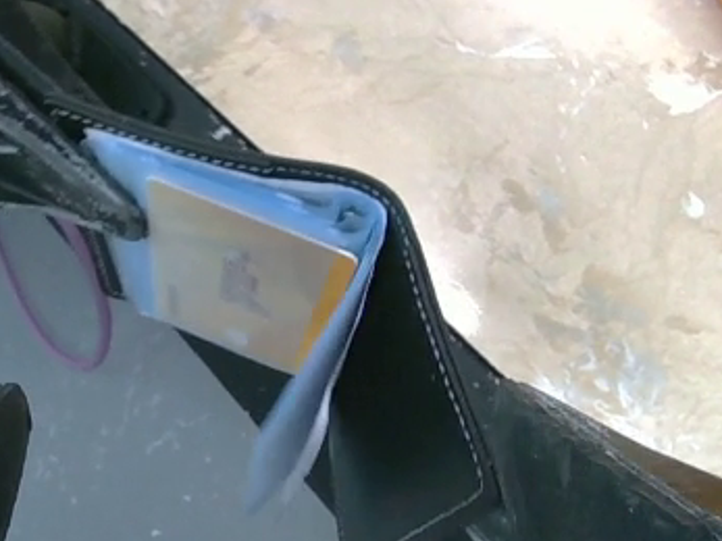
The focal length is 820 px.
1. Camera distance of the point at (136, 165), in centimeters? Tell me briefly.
The depth of the point at (136, 165) is 19.3 centimeters.
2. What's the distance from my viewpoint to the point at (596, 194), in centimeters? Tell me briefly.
The point at (596, 194) appears at a camera distance of 37.1 centimeters.
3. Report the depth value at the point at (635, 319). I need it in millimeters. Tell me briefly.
In camera coordinates, the point at (635, 319) has a depth of 362 millimeters.
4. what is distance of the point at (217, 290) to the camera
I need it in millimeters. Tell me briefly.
Measured from the camera, the point at (217, 290) is 225 millimeters away.
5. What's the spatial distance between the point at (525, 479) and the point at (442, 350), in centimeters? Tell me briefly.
The Euclidean distance from the point at (525, 479) to the point at (442, 350) measures 4.3 centimeters.
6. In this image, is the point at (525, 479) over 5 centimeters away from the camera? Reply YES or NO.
YES
